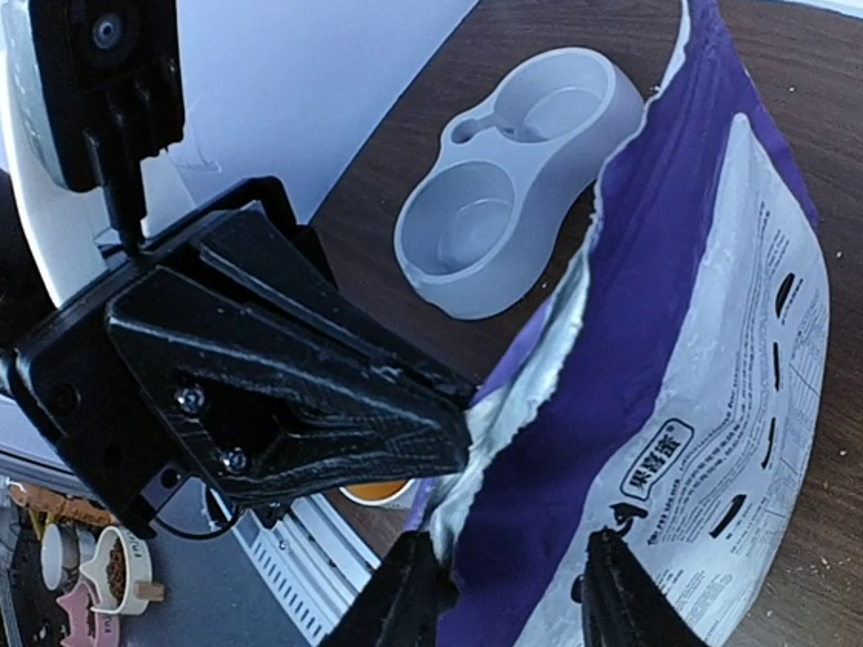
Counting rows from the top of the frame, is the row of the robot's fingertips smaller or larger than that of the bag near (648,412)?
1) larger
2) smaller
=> 1) larger
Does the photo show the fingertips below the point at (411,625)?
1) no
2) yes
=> 1) no
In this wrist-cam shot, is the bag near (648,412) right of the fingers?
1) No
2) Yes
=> 2) Yes
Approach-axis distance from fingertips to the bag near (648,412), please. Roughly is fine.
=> 3 cm
